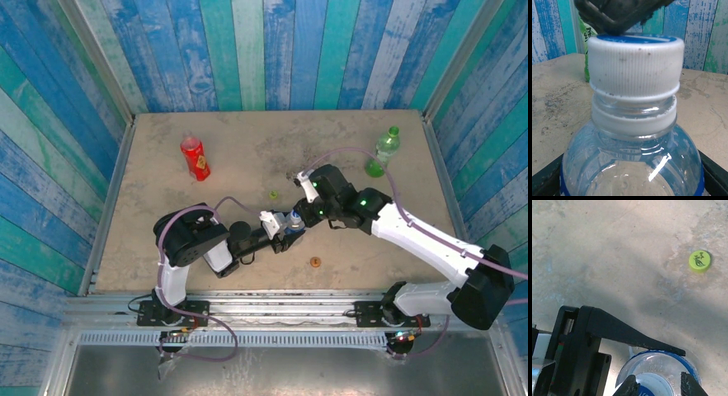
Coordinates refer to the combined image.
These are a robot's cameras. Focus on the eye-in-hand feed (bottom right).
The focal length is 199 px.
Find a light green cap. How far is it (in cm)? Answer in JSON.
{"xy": [699, 261], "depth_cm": 27.0}
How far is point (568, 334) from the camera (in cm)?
15.0
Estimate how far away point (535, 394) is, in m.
0.09
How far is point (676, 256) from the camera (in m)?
0.29
